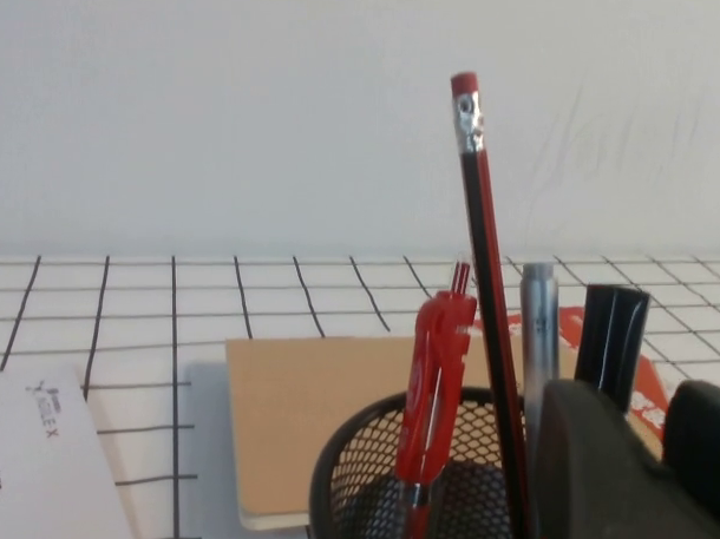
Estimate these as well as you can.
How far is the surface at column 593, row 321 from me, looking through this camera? 18.7 centimetres
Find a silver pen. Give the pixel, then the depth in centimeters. column 537, row 334, 19.4 centimetres
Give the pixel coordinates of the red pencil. column 482, row 287
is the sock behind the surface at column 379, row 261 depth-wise Not in view
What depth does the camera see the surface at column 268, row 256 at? 58.7 centimetres
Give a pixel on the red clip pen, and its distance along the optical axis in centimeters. column 440, row 369, 19.0 centimetres
